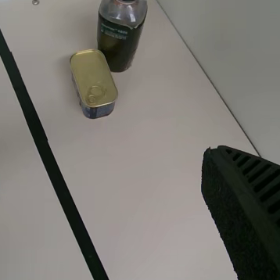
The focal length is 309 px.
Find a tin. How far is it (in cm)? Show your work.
Pixel: (94, 83)
Endpoints: (85, 50), (104, 116)
Size in the image = sqrt((104 - 85)^2 + (116 - 50)^2) = 69 px
Actual size: about 10.7 cm
Depth = focal length * actual size / size in the image = 309 * 10.7 / 69 = 47.9 cm
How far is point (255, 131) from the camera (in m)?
0.50
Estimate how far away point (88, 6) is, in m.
0.59
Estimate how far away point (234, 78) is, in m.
0.50
